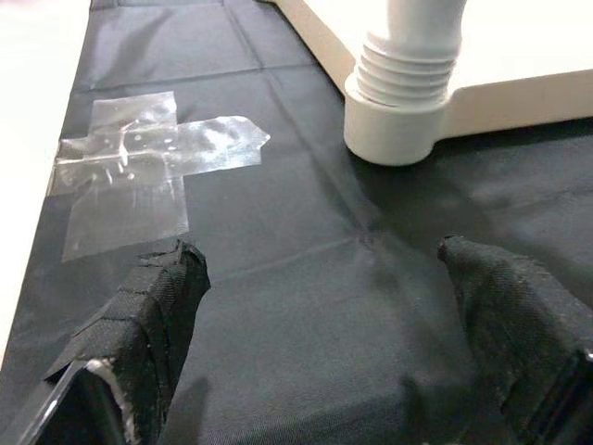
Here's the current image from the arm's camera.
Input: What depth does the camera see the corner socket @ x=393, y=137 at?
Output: 7.8 inches.
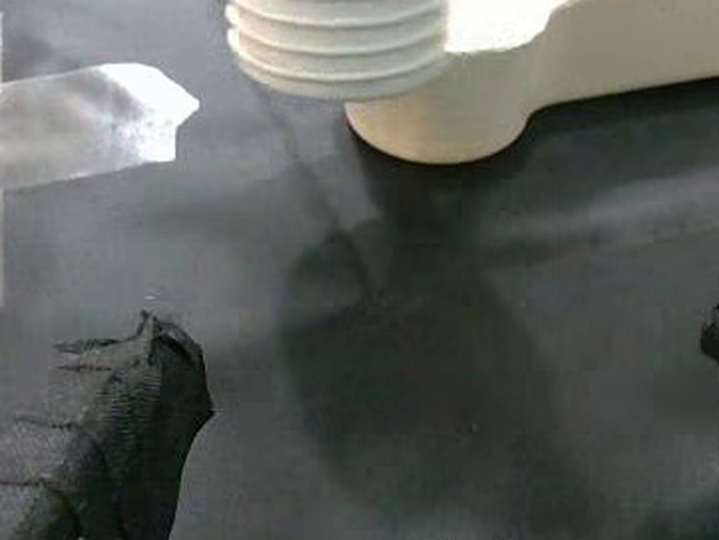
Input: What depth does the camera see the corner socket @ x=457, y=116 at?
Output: 7.9 inches.
